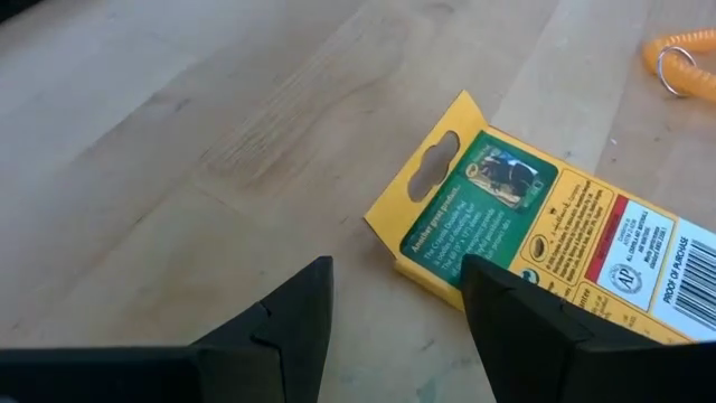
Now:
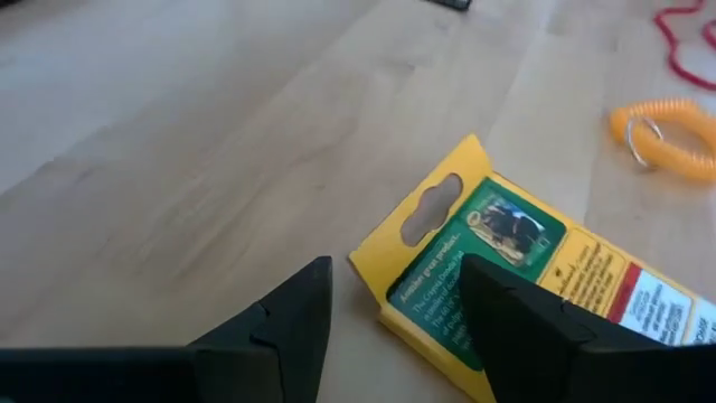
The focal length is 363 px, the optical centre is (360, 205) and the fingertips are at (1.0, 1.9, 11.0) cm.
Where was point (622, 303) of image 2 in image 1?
[611, 231]
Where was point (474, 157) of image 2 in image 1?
[469, 113]
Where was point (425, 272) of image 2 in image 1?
[432, 223]
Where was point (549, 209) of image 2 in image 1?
[541, 154]
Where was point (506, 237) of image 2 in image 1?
[503, 184]
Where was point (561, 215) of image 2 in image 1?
[552, 158]
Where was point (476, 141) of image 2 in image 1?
[468, 97]
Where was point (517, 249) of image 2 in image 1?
[514, 193]
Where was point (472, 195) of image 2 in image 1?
[469, 149]
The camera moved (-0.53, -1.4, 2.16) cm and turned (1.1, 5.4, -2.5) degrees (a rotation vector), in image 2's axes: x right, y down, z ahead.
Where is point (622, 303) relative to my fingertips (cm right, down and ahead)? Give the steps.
Match in image 1: (611, 231)
Lens distortion: small
With the camera's turn undone = (611, 231) rotated by (-1.1, -5.4, 2.5) degrees = (562, 246)
Disparity in x = 562 − 622 = -60 px
Pixels from centre = 562 − 360 = 202 px
Depth = (focal length × move right − pixels from centre × move ahead) ÷ disparity = (363 × (-0.53) − 202 × 2.16) ÷ (-60) = (-192.39 − 436.32) ÷ (-60) = -628.71 ÷ (-60) = 10.5 cm
Right of the camera = (x − centre x) × depth ÷ focal length = (622 − 360) × 10.5 ÷ 363 = 7.6 cm
Down from the camera = (y − centre y) × depth ÷ focal length = (303 − 205) × 10.5 ÷ 363 = 2.8 cm
Offset = (right, down, depth) − fingertips = (7.6, 2.8, 10.5) − (1.0, 1.9, 11.0) = (6.6, 0.9, -0.5) cm
Between the fingers? no
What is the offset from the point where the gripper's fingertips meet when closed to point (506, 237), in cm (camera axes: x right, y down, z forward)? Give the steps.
Match in image 1: (503, 184)
Lens distortion: small
With the camera's turn undone = (503, 184) rotated by (-1.1, -5.4, 2.5) degrees = (465, 197)
Disparity in x = 465 − 506 = -41 px
Pixels from centre = 465 − 360 = 105 px
Depth = (focal length × move right − pixels from centre × move ahead) ÷ disparity = (363 × (-0.53) − 105 × 2.16) ÷ (-41) = (-192.39 − 226.8) ÷ (-41) = -419.19 ÷ (-41) = 10.2 cm
Right of the camera = (x − centre x) × depth ÷ focal length = (506 − 360) × 10.2 ÷ 363 = 4.1 cm
Down from the camera = (y − centre y) × depth ÷ focal length = (237 − 205) × 10.2 ÷ 363 = 0.9 cm
Offset = (right, down, depth) − fingertips = (4.1, 0.9, 10.2) − (1.0, 1.9, 11.0) = (3.1, -1.0, -0.8) cm
Between the fingers? maybe
